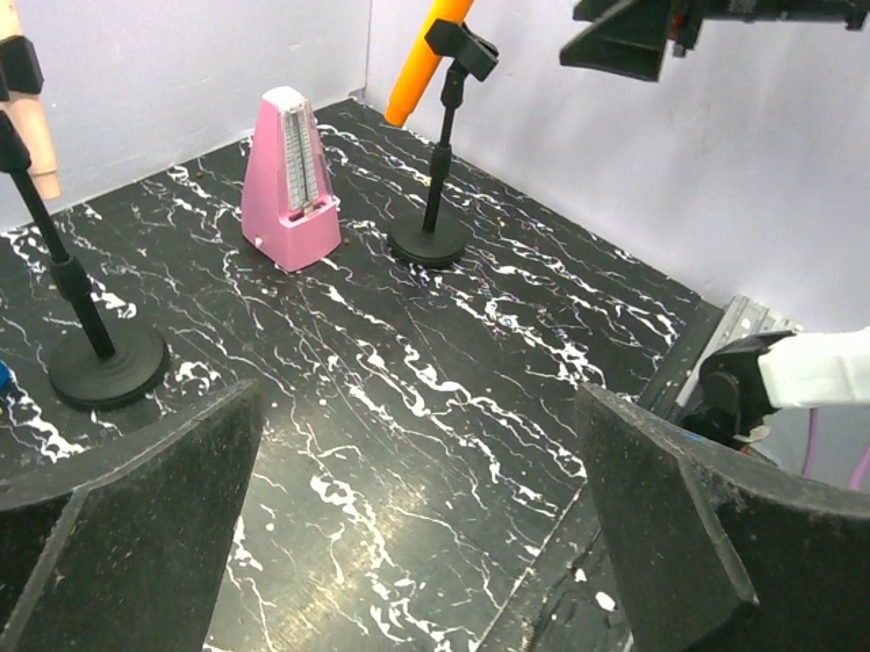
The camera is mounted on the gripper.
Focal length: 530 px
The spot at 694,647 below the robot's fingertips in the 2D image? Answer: yes
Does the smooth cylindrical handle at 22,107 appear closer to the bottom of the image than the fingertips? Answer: no
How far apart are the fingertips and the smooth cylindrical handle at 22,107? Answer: 39.2 centimetres
